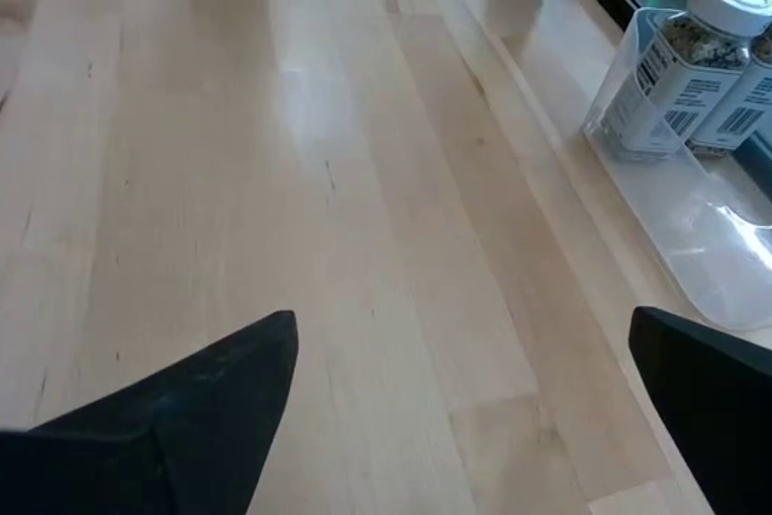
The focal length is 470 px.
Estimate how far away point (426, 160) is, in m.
0.286
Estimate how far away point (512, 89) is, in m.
0.351
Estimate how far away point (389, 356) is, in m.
0.208
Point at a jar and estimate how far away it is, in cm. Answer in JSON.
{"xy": [694, 62], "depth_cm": 26.2}
